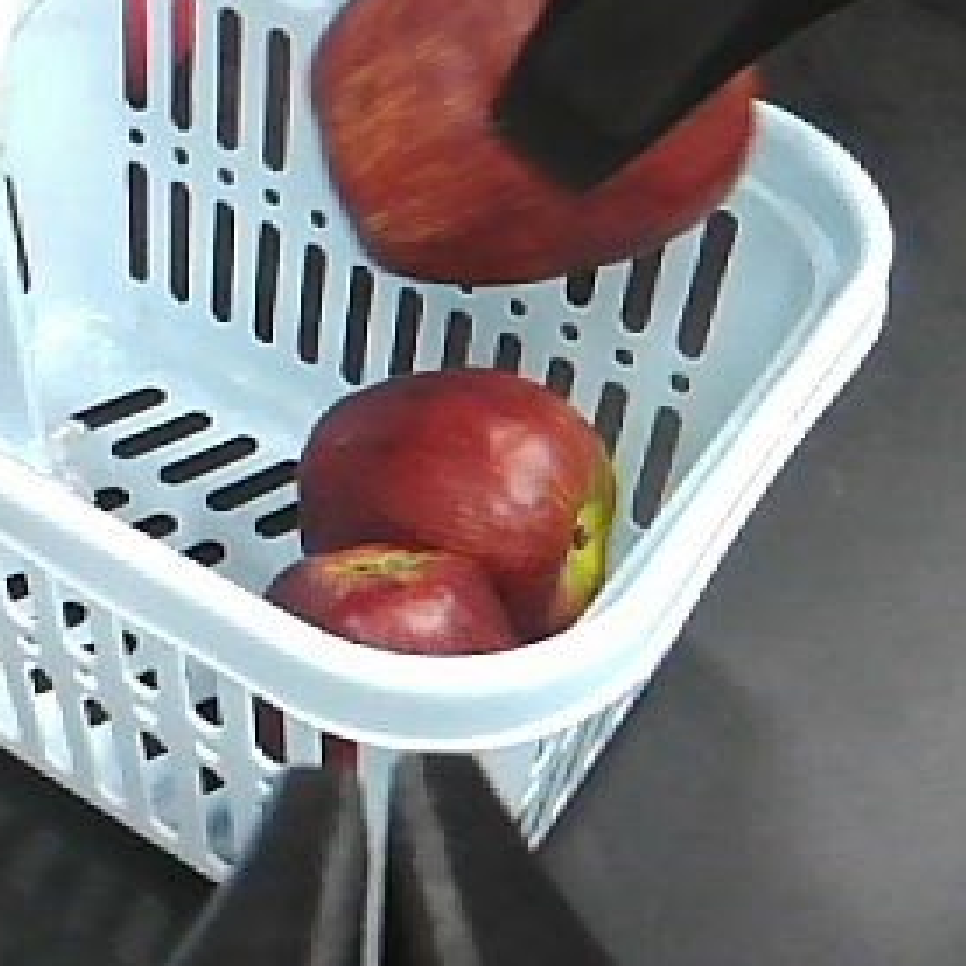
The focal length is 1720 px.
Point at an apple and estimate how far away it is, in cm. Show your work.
Pixel: (474, 463)
Edges: (317, 423), (606, 541)
Apparent span = sqrt((606 - 317)**2 + (541 - 423)**2) = 312 px
Physical span ~ 8.2 cm
Distance from the camera = focal length * physical span / apparent span = 1720 * 8.2 / 312 = 45.2 cm
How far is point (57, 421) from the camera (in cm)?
53.3
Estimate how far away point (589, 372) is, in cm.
46.9
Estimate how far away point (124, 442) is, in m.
0.532
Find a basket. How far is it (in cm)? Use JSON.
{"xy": [8, 344], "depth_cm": 30.2}
